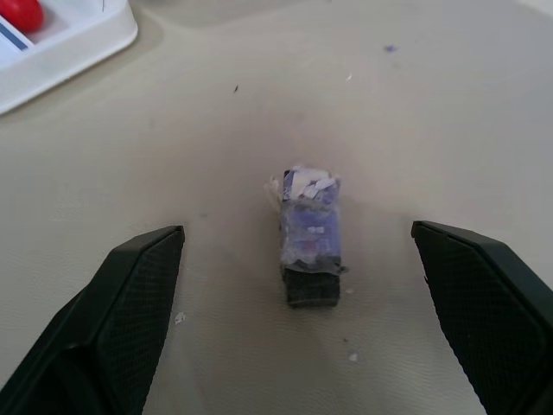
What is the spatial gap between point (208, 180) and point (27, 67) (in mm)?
88

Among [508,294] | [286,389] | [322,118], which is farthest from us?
[322,118]

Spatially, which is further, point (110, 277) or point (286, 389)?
point (286, 389)

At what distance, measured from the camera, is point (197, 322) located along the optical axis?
0.097m

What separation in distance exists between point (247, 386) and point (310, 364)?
0.018m

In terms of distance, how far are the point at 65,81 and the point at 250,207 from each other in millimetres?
102

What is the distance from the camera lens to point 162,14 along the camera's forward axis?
0.547ft

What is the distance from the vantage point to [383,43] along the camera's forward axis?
16.1 cm

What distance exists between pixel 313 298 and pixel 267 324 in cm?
1.6

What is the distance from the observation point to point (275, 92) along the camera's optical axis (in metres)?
0.144

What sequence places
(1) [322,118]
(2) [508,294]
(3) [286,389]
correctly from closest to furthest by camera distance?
(2) [508,294] < (3) [286,389] < (1) [322,118]

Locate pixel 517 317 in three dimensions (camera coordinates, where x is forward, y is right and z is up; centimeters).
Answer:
(6.1, 4.5, -2.0)

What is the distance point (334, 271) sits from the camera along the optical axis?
9.3 centimetres

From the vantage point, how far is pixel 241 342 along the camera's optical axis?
9.5cm

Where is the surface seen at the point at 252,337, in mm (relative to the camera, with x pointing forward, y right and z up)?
(96, -5, -37)

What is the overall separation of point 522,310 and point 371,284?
0.149 ft

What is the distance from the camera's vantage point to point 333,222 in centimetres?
9.6

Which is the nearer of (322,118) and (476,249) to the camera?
(476,249)

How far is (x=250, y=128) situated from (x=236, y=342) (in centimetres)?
7.9

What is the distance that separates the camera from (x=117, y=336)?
61mm

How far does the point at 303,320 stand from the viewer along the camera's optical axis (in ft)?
0.323

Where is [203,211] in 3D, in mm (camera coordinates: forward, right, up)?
(114, -23, -1)

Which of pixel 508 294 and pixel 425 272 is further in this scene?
pixel 425 272
